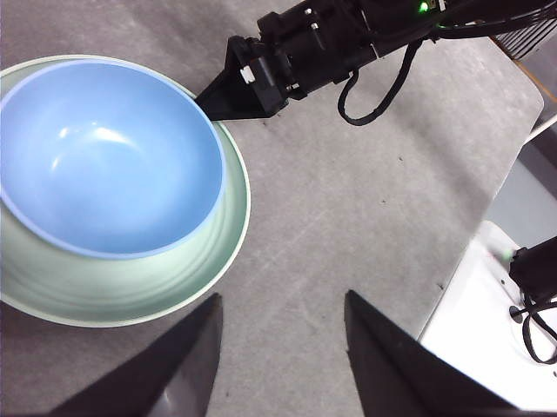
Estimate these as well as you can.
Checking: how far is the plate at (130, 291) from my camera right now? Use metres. About 0.251 metres.
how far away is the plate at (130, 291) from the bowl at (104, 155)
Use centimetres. Looks like 10.3 centimetres.
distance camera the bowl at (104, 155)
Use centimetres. 28.6 centimetres, roughly.
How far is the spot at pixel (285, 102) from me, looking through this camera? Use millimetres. The depth is 320 millimetres.
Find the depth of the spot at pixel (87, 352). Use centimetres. Around 24.8 centimetres.
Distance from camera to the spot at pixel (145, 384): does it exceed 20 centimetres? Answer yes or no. No
